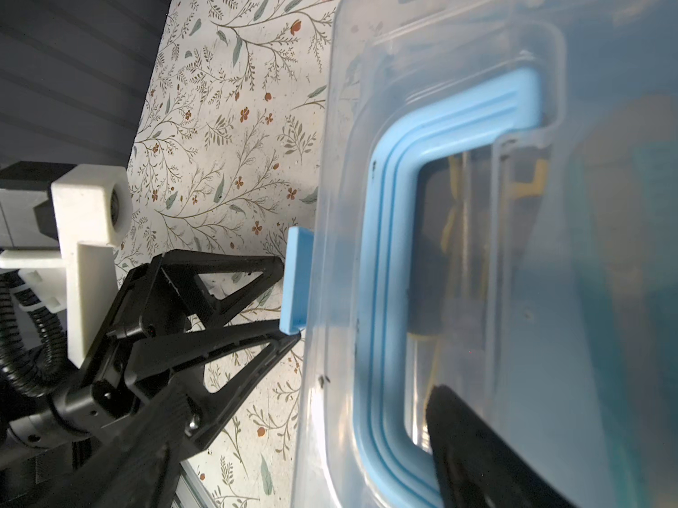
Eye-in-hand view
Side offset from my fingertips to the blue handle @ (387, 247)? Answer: 2.9 cm right, more or less.
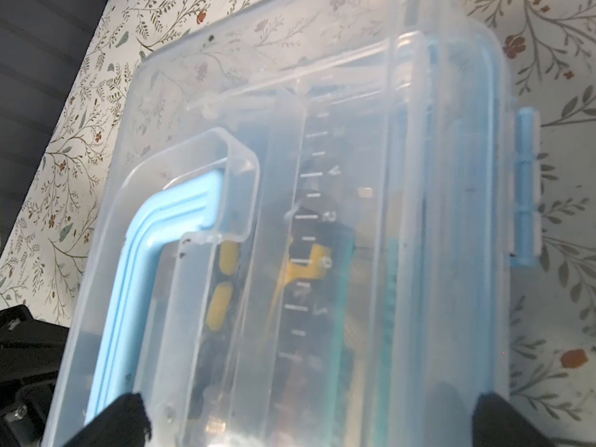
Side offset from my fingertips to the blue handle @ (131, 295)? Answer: 6.4 cm left, more or less.
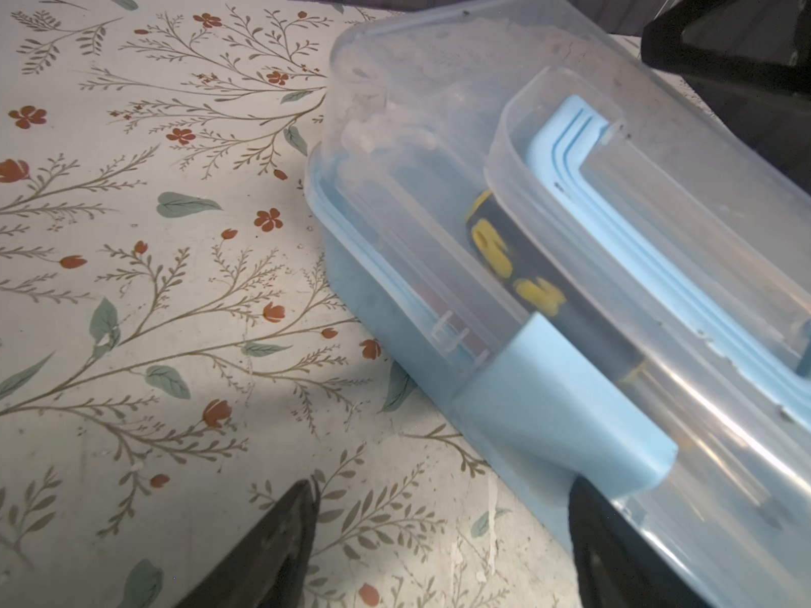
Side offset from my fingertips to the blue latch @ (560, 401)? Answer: 3.1 cm right, more or less.
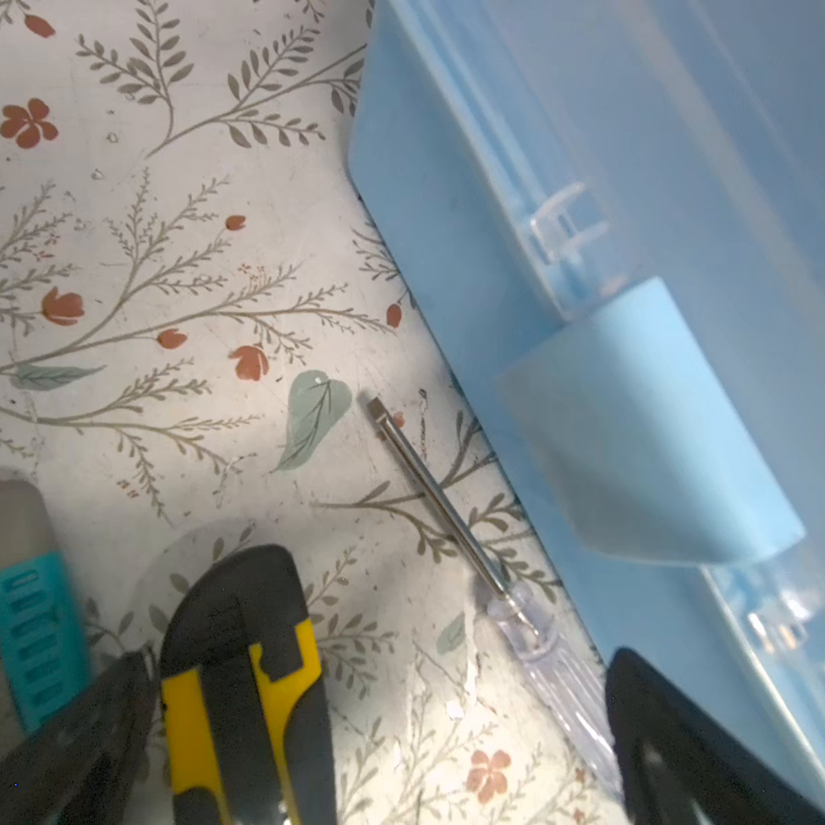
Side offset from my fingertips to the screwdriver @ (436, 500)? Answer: 2.0 cm right, more or less.
